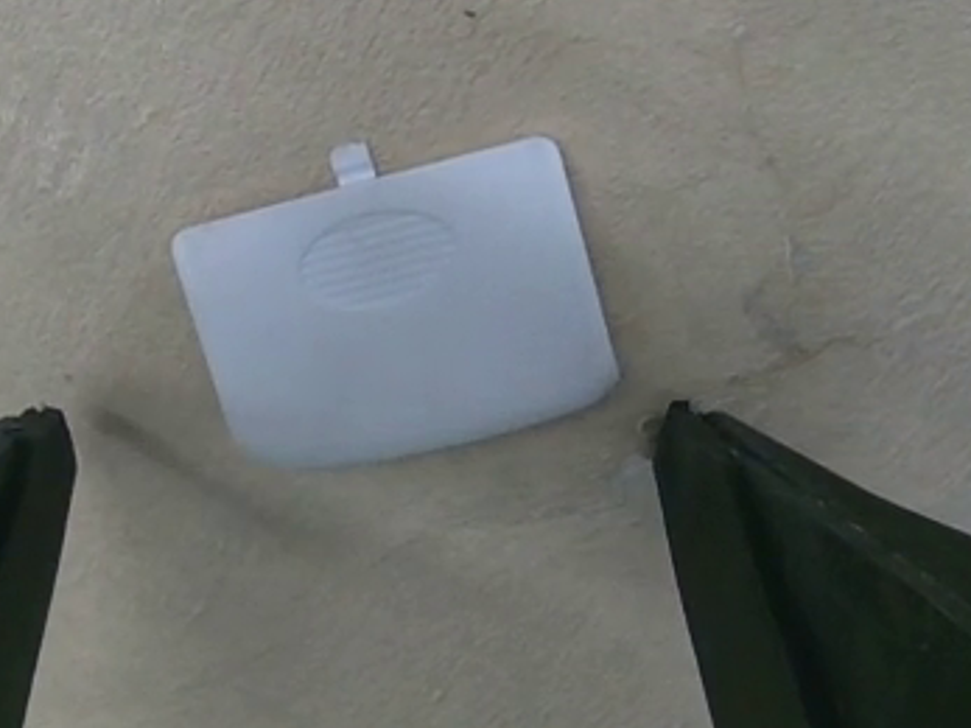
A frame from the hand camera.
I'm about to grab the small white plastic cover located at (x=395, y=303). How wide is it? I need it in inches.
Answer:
Probably around 1.9 inches.
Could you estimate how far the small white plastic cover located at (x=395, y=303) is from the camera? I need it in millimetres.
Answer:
It's about 147 millimetres away.
